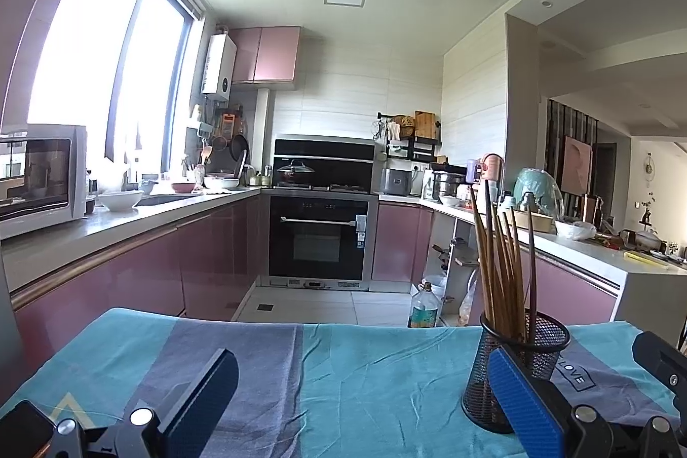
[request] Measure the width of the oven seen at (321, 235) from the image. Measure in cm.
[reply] 80
